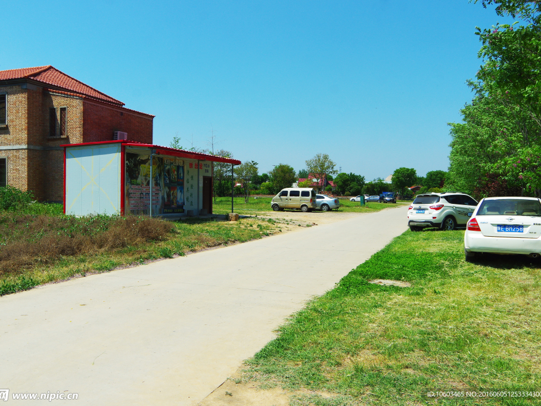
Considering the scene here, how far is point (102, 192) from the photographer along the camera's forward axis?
691 inches

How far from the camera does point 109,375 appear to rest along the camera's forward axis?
3577 mm

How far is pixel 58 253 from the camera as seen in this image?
360 inches

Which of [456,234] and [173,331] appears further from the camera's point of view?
[456,234]

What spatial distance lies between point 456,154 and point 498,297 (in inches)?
884

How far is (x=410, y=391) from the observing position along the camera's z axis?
3.25 m

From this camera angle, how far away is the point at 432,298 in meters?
6.07

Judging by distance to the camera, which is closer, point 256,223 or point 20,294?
point 20,294

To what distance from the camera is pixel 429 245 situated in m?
12.2

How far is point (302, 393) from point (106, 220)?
428 inches

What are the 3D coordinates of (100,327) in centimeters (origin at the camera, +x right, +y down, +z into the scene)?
(-214, 157, 489)

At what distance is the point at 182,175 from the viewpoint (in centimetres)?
2048

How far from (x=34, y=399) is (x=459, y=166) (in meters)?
26.5

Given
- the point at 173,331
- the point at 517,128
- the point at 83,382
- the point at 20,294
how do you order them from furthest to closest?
the point at 517,128, the point at 20,294, the point at 173,331, the point at 83,382

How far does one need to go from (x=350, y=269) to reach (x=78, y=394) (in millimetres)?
6539

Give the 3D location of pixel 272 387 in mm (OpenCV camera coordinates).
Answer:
(17, 1579, 3364)

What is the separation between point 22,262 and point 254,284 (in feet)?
16.4

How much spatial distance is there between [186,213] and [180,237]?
7954mm

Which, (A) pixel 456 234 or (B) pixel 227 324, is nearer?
(B) pixel 227 324

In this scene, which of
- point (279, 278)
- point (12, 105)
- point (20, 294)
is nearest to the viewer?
point (20, 294)

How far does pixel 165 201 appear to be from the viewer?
1935 centimetres

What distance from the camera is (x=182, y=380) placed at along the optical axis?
3.52 meters

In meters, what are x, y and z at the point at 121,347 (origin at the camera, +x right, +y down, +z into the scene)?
(-1.63, 1.58, 4.24)
